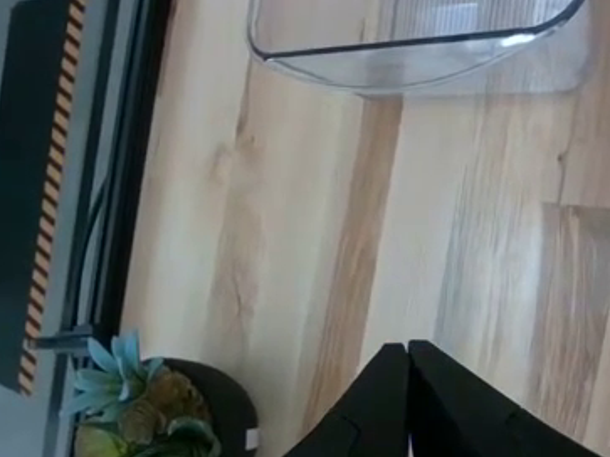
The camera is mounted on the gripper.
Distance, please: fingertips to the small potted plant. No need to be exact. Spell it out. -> Two hundred twenty-one millimetres.
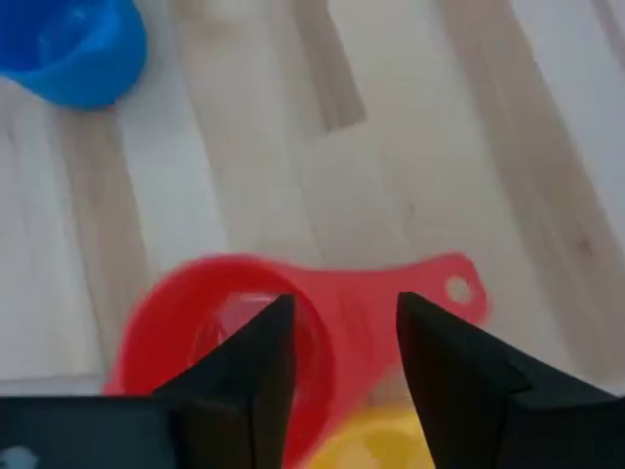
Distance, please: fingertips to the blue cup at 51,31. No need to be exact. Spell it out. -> Two hundred thirty-three millimetres.
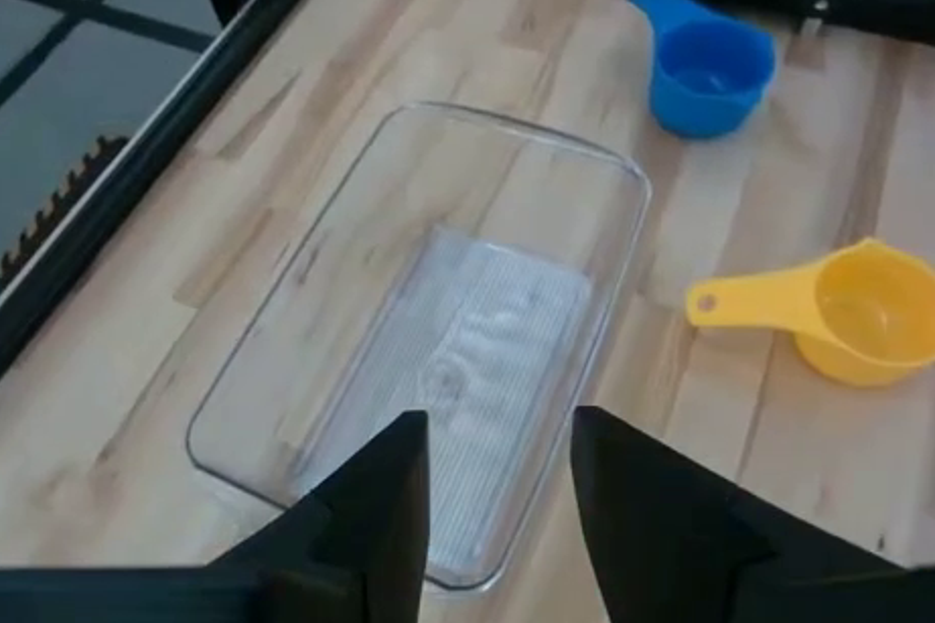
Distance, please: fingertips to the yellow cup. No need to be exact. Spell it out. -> Three hundred seventy-eight millimetres.
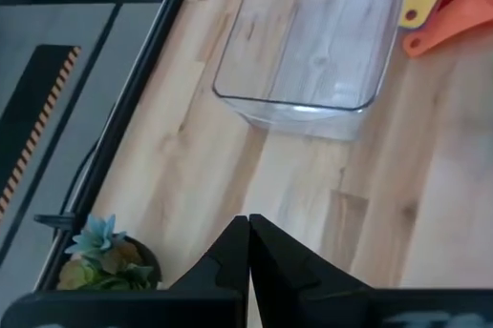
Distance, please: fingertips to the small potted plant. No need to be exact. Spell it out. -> Two hundred thirty-three millimetres.
